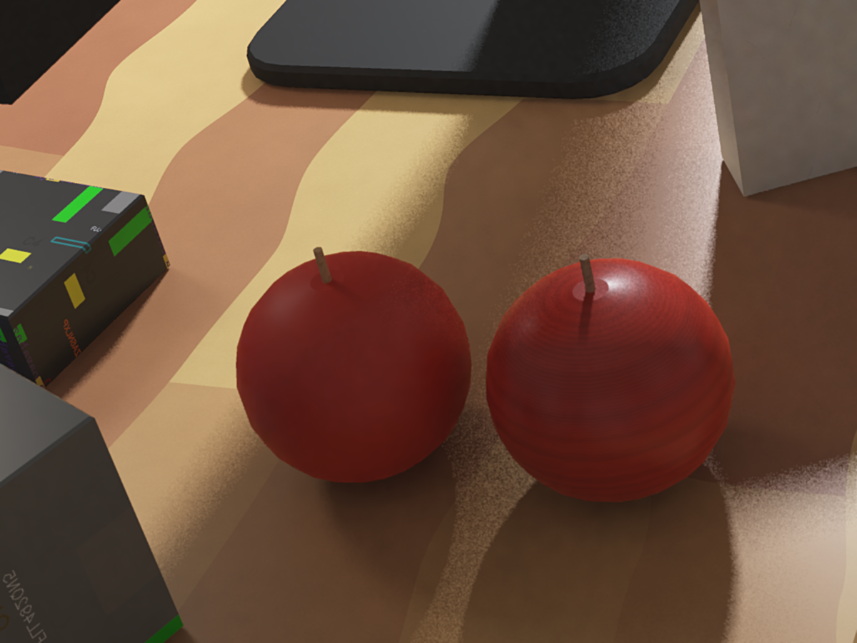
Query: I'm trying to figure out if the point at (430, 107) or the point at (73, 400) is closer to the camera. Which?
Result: Should be the point at (73, 400).
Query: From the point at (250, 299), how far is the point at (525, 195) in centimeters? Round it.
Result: Around 10cm.
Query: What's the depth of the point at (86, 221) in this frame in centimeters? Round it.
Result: 59cm from the camera.
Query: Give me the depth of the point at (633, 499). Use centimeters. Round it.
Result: 46cm from the camera.
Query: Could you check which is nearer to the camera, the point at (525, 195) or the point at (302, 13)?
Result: It's the point at (525, 195).
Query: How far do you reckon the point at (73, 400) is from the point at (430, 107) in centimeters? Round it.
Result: About 18cm, straight-line.
